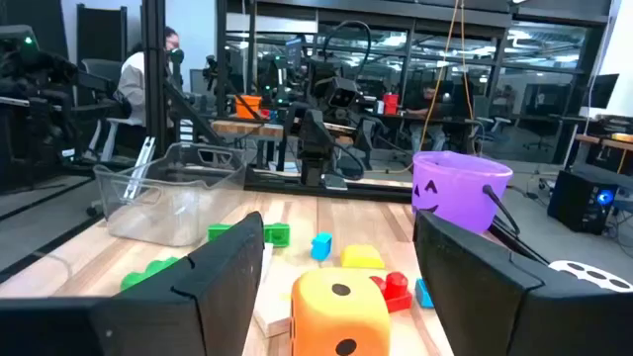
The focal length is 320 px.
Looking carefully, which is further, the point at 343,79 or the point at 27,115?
the point at 27,115

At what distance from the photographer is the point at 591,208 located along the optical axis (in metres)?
2.773

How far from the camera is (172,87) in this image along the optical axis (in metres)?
0.694

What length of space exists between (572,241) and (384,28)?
11.200 ft

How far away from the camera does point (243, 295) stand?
8.4 centimetres

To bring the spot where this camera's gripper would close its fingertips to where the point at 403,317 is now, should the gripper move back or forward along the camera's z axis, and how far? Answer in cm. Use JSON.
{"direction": "forward", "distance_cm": 26.8}

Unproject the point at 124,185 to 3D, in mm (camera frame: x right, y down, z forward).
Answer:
(-283, 15, 476)

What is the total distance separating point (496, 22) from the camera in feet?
14.822

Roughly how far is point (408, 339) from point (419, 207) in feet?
0.988

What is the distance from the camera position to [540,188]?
3937 millimetres

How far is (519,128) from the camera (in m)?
4.956

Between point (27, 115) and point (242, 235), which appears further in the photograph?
point (27, 115)

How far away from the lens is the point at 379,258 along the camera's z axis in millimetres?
479

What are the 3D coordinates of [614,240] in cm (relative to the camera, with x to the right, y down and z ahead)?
(255.3, 56.0, 271.5)

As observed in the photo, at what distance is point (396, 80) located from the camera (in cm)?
463.0

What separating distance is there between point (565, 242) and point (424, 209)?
2753 mm

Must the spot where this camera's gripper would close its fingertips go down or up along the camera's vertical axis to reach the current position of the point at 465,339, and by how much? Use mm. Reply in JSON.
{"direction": "down", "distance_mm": 22}

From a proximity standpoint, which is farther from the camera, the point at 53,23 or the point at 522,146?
the point at 522,146

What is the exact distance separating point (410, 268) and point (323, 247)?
13.6cm

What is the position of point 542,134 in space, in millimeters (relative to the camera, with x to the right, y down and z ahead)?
(3537, -624, 4958)

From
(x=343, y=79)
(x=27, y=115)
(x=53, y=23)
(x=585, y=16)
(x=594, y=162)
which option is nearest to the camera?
(x=343, y=79)

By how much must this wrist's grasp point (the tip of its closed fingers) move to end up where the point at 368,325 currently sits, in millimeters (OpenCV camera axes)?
(32, 102, 147)

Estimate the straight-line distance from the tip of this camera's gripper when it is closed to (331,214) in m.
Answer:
0.564

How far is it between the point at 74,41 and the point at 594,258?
494.8 centimetres

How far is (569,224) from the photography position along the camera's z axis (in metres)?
2.911

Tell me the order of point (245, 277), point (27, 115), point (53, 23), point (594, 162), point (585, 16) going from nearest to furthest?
point (245, 277) → point (27, 115) → point (53, 23) → point (594, 162) → point (585, 16)

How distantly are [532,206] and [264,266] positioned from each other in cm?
386.0
